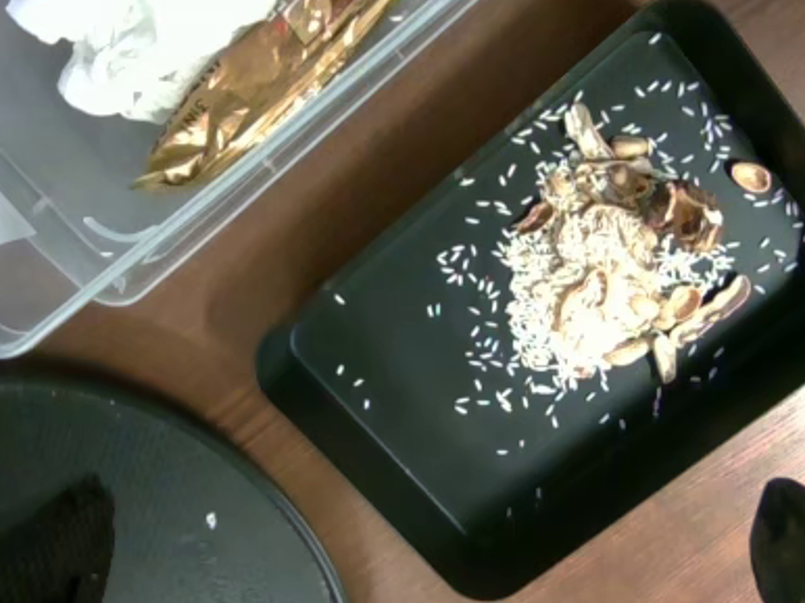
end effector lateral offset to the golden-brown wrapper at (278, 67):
Left: 7.0 cm.
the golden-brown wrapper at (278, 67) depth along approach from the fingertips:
24.7 cm.
